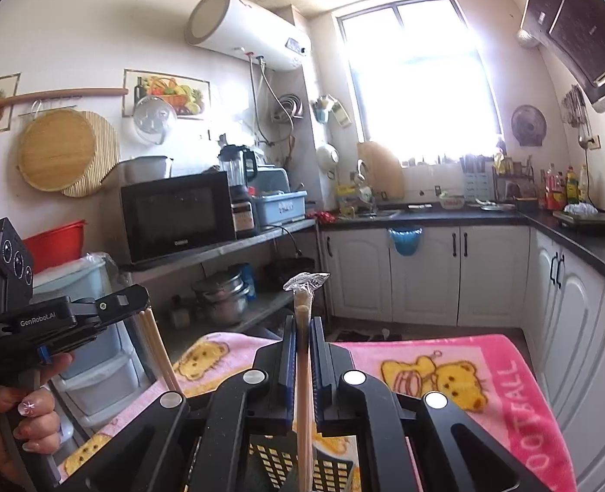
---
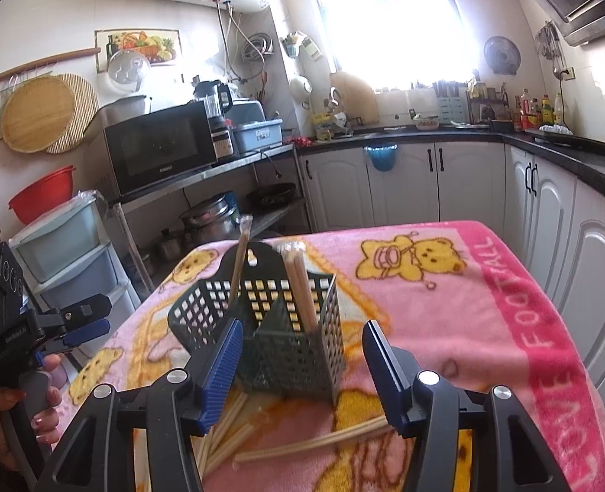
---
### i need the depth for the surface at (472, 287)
approximately 353 mm

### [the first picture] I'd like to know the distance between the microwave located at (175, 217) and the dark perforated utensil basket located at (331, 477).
approximately 835 mm

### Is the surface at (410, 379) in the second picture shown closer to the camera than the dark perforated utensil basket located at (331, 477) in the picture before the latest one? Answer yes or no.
yes

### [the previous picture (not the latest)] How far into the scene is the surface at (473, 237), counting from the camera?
approximately 1171 mm

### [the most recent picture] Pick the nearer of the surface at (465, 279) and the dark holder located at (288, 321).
the dark holder located at (288, 321)

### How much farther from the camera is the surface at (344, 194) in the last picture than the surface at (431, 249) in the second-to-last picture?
314 mm

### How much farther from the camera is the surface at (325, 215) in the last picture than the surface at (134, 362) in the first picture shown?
1024 mm

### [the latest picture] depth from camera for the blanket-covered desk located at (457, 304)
approximately 330 mm

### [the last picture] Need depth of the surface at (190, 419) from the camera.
approximately 60 mm

